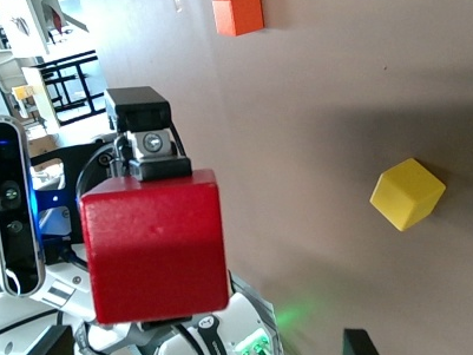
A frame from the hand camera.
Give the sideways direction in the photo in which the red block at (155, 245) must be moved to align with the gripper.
Right.
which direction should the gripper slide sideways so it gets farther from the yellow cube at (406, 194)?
Left.
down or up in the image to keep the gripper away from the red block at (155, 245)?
Down.
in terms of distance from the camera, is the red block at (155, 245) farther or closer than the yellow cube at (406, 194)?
Closer.
